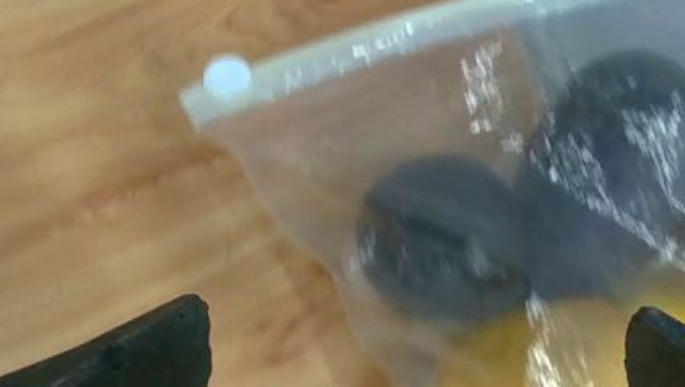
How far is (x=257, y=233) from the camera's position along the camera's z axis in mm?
298

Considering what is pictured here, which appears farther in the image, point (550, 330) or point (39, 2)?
point (39, 2)

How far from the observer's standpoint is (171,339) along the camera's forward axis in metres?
0.13

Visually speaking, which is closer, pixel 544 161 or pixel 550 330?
pixel 550 330

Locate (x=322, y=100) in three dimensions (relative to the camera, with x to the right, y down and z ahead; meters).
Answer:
(-0.007, -0.041, 0.314)

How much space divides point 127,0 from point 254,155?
78 mm

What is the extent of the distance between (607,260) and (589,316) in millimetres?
24

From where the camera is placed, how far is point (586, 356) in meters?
0.24

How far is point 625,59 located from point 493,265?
0.323 feet

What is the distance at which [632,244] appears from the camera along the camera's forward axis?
10.11 inches

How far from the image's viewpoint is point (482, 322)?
0.25 m

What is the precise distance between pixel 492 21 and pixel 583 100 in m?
0.05

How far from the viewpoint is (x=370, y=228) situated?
0.861 ft

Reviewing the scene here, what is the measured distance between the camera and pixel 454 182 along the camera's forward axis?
26.2cm

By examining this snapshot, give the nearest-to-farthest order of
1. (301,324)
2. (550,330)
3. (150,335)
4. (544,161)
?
(150,335) < (550,330) < (544,161) < (301,324)

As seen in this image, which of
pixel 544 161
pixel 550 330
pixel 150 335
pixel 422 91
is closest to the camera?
pixel 150 335

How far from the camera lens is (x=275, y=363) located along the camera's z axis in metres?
0.29

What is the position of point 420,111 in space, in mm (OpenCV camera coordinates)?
(37, -38, 325)

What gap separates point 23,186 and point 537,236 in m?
0.19

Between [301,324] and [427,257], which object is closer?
[427,257]

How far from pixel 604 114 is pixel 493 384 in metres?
0.11

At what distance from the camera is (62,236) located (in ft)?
0.91

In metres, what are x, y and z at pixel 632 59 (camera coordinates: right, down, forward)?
(0.114, -0.053, 0.264)
